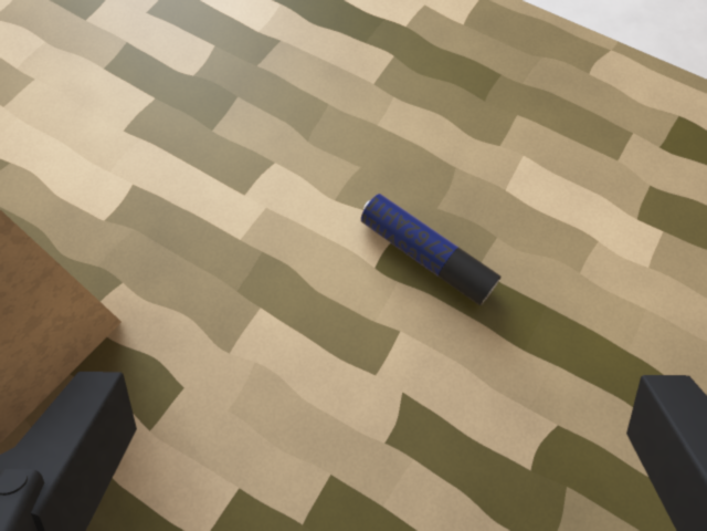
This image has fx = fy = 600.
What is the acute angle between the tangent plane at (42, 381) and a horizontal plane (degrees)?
90
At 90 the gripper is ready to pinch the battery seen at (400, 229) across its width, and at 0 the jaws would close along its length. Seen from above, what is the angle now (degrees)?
37
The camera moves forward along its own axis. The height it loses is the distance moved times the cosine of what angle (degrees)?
24
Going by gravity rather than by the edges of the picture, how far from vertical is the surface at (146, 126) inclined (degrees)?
90
